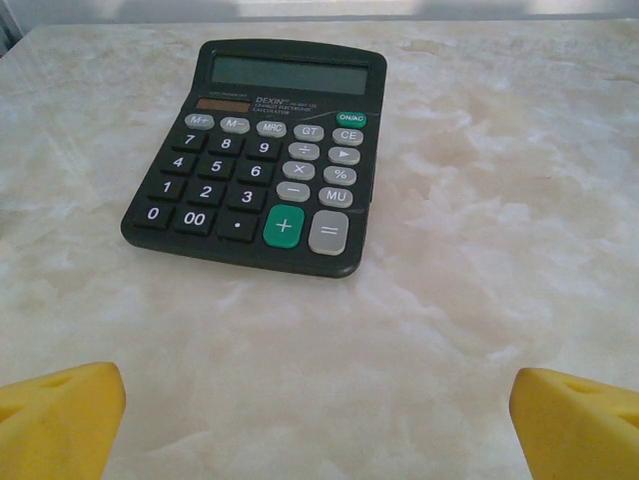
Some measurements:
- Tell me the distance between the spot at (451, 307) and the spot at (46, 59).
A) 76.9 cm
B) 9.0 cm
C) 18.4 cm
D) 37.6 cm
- D
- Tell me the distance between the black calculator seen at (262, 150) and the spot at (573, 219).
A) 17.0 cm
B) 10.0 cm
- A
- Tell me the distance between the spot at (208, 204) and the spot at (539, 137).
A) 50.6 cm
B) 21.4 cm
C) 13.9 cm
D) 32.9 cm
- B
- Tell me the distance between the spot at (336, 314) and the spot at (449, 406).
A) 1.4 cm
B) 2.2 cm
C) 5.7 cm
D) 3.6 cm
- C
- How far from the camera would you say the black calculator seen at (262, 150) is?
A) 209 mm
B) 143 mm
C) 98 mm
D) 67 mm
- A
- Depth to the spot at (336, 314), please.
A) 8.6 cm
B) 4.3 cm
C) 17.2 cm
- C
